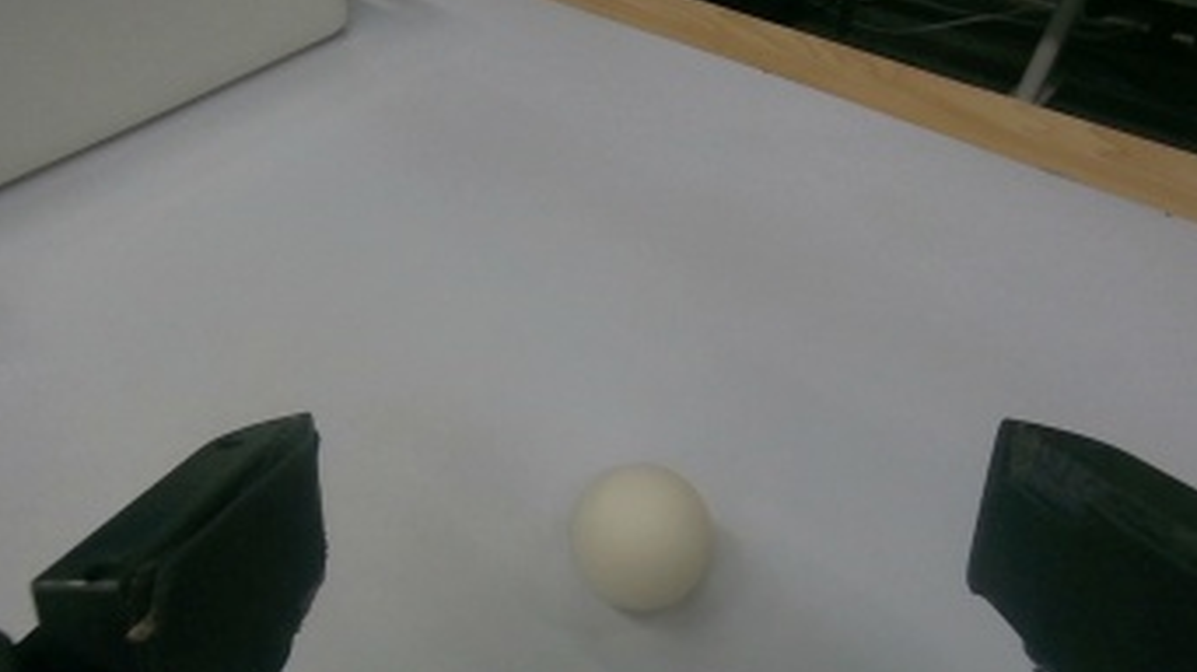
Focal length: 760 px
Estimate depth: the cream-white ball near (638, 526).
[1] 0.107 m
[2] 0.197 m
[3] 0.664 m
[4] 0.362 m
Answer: [2] 0.197 m
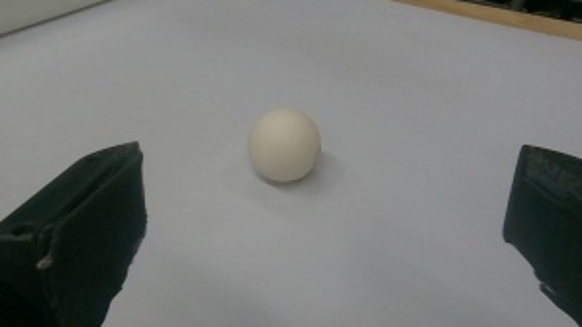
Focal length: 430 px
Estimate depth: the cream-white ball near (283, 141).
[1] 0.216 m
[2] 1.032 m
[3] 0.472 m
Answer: [1] 0.216 m
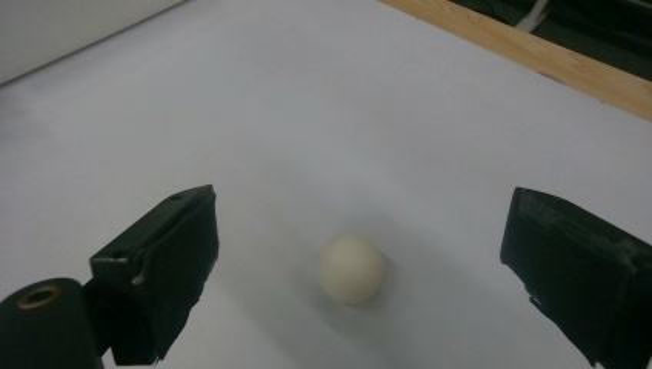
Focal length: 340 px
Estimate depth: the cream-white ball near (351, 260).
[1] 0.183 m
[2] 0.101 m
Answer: [1] 0.183 m
